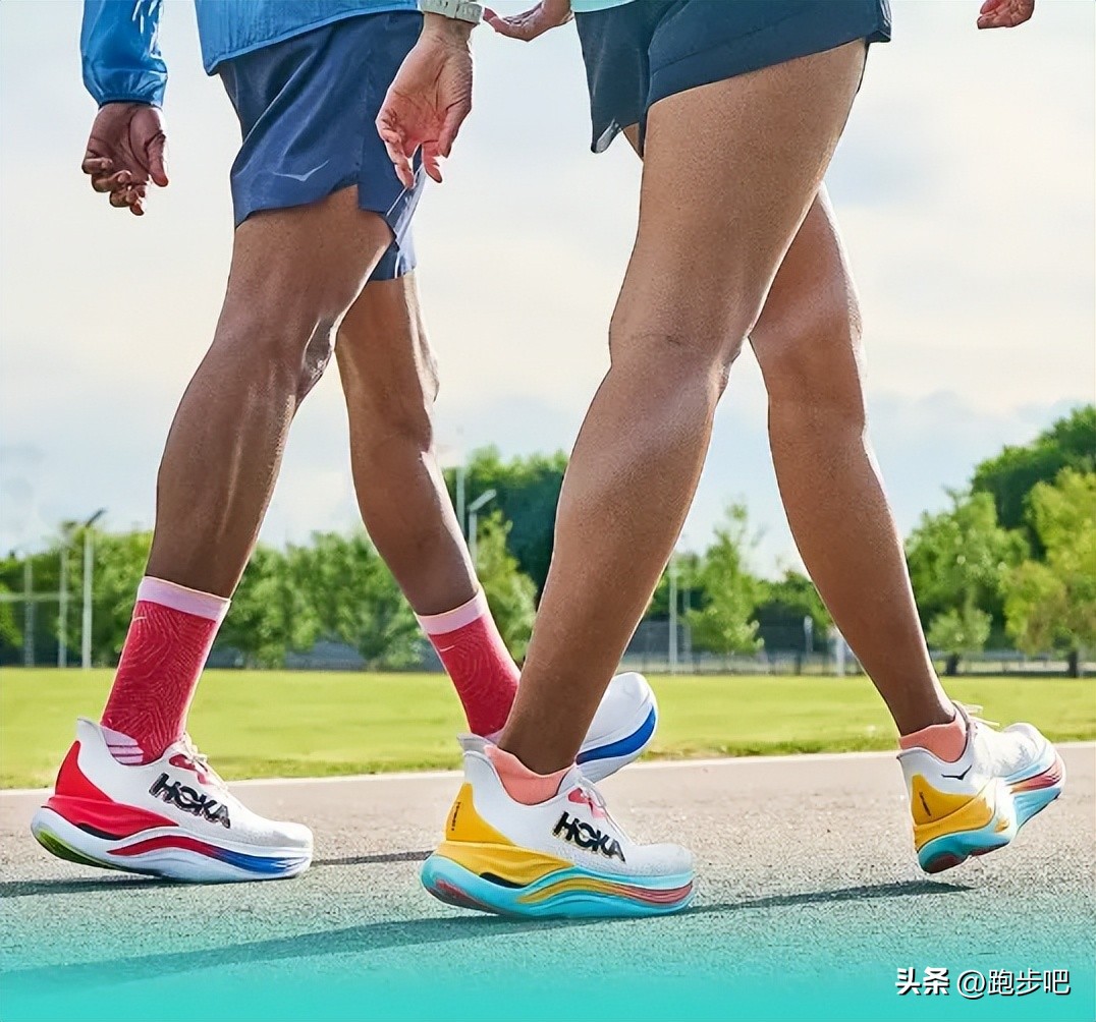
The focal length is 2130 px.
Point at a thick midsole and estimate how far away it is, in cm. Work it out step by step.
Pixel: (167, 852)
Endpoints: (35, 837), (305, 867)
Apparent size = √((305 − 35)² + (867 − 837)²) = 272 px
Real size ≈ 29.3 cm
Depth = focal length × real size ÷ apparent size = 2130 × 29.3 ÷ 272 = 229.4 cm
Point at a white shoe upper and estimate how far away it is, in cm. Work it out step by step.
Pixel: (184, 794)
Endpoints: (79, 748), (309, 849)
Apparent size = √((309 − 79)² + (849 − 748)²) = 251 px
Real size ≈ 27.3 cm
Depth = focal length × real size ÷ apparent size = 2130 × 27.3 ÷ 251 = 231.7 cm
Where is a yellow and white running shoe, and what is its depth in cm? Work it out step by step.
Pixel: (549, 852)
Endpoints: (446, 829), (692, 888)
Apparent size = √((692 − 446)² + (888 − 829)²) = 253 px
Real size ≈ 24.5 cm
Depth = focal length × real size ÷ apparent size = 2130 × 24.5 ÷ 253 = 206.3 cm
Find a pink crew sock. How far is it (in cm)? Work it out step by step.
Pixel: (159, 668)
Endpoints: (126, 762), (187, 589)
Apparent size = √((187 − 126)² + (762 − 589)²) = 183 px
Real size ≈ 20.0 cm
Depth = focal length × real size ÷ apparent size = 2130 × 20.0 ÷ 183 = 232.8 cm
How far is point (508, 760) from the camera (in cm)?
206.1
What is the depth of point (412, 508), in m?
2.637
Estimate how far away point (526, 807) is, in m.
2.055
